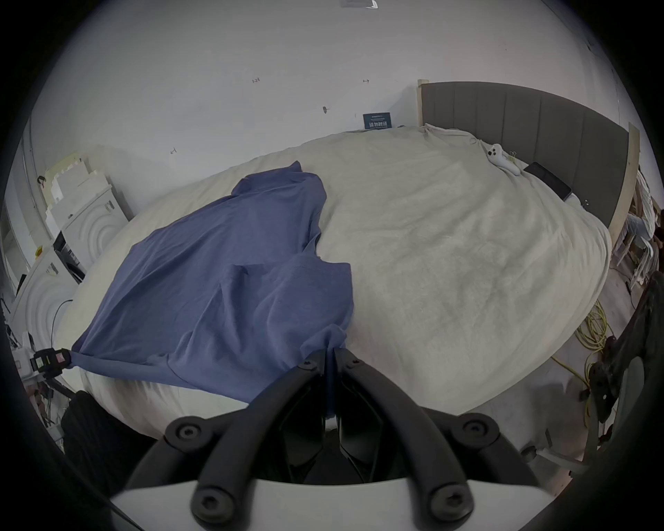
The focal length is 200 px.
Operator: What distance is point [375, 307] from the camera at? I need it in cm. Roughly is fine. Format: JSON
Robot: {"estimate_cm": 19}
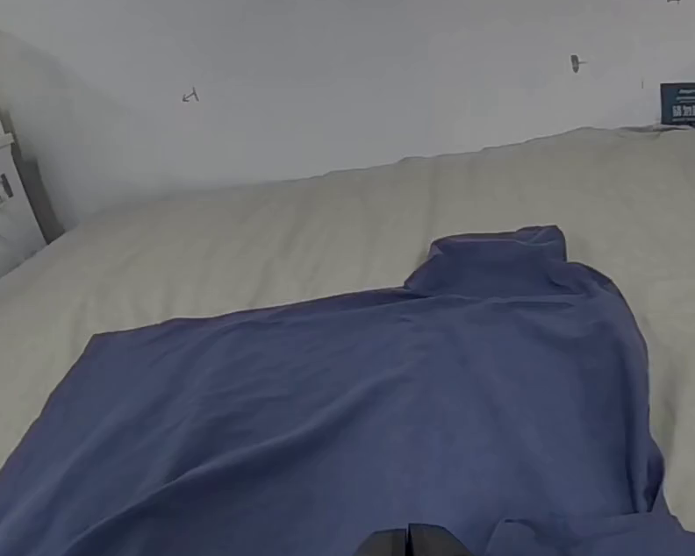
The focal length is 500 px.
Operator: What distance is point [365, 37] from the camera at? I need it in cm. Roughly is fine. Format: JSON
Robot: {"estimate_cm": 112}
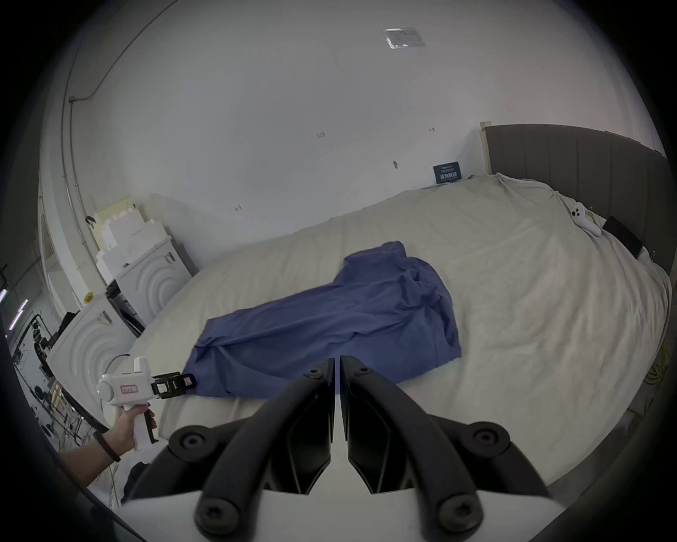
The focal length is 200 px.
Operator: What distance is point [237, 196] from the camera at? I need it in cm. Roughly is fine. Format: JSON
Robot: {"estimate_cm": 110}
